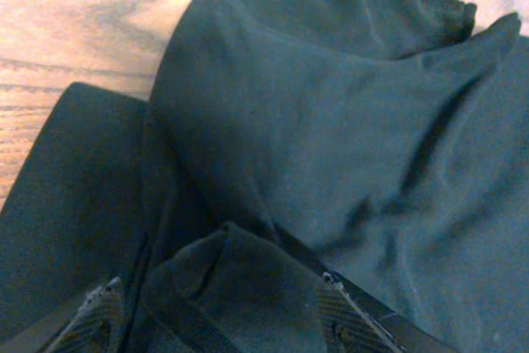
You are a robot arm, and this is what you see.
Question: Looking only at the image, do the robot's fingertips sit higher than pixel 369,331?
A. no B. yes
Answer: B

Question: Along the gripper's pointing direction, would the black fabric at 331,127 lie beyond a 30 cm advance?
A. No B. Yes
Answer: A

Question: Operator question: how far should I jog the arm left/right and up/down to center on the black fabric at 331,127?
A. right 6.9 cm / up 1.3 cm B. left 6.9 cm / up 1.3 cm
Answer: A

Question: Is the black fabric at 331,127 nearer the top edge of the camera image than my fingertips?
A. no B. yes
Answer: B

